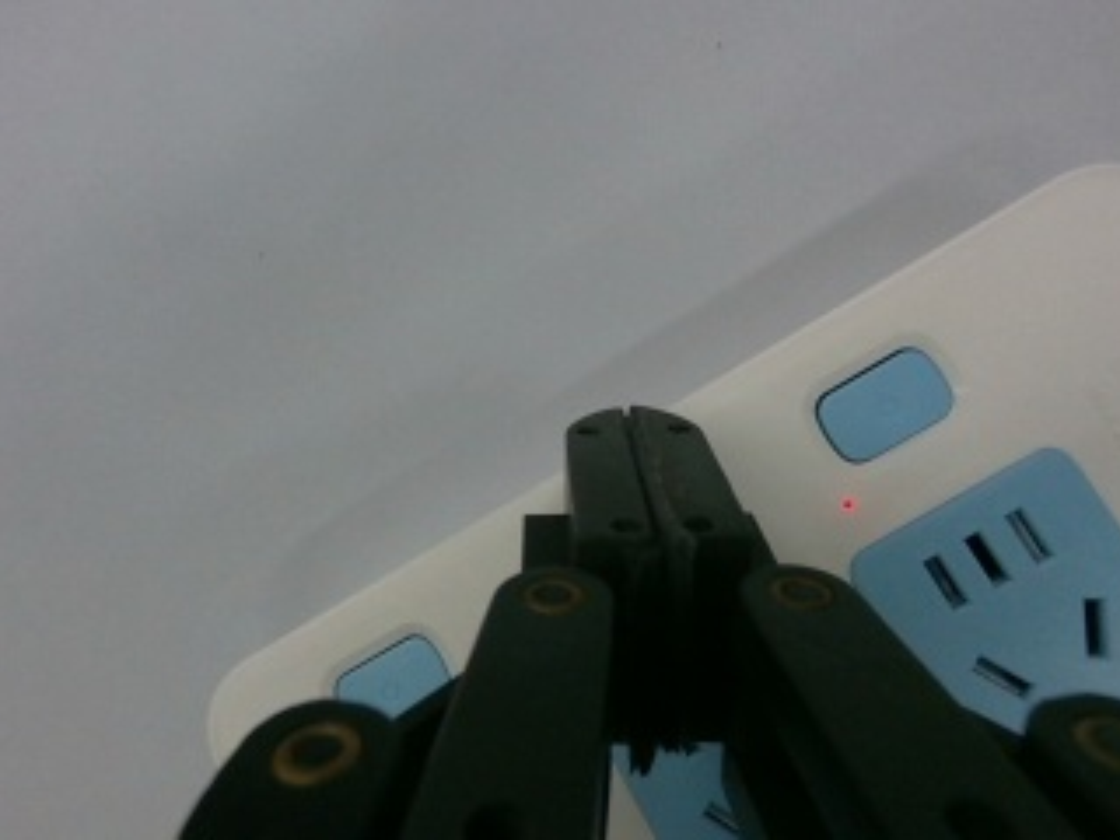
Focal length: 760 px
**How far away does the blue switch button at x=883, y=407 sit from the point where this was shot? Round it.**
11 centimeters

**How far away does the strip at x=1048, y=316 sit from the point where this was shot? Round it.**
11 centimeters

